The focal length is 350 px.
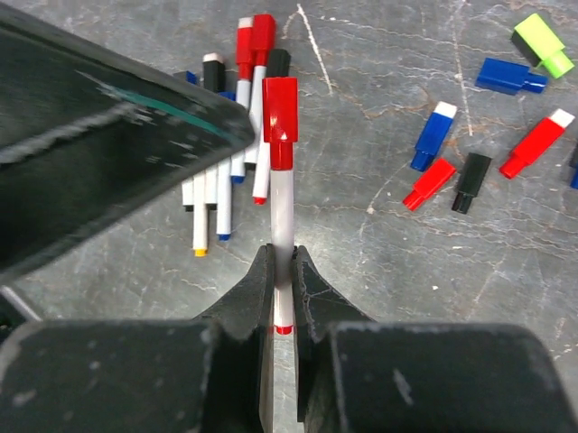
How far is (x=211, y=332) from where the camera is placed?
3.4 centimetres

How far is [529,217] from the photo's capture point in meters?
0.19

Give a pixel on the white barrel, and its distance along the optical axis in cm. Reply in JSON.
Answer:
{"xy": [282, 217], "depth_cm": 13.9}

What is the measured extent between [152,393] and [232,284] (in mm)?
231

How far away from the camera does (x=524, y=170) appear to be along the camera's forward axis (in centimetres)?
19.5

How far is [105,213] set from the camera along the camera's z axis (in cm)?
9.0

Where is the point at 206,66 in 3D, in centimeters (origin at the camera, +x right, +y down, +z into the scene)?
(-5.9, -10.8, 25.0)

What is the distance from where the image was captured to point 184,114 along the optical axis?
9.9 cm

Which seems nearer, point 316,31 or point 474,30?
point 474,30

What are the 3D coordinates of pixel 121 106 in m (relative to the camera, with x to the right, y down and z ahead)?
(-0.043, -0.029, 0.091)

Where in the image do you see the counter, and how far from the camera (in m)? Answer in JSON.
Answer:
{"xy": [379, 271], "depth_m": 0.222}

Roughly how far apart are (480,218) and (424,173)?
0.04 m

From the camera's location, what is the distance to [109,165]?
0.301ft

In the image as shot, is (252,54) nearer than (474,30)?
No

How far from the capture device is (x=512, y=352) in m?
0.03

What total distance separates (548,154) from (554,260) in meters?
0.06

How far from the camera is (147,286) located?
283 mm

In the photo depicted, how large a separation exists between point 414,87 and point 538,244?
0.12 m

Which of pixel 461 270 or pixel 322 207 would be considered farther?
pixel 322 207
